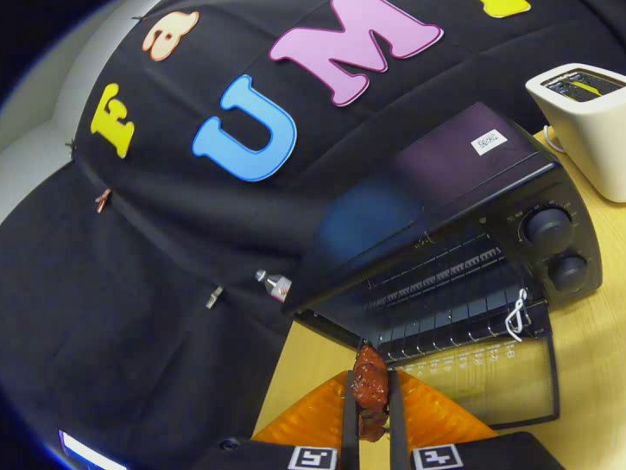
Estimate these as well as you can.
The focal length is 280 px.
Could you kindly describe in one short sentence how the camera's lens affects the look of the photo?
The wide-angle lens makes the scene look curved and darkens the corners.

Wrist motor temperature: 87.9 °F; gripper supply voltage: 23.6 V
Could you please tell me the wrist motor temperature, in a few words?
87.9 °F

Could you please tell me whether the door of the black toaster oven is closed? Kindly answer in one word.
No

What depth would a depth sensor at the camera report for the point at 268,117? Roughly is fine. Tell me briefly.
711 mm, roughly.

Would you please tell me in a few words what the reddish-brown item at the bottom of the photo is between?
The gripper's two fingers

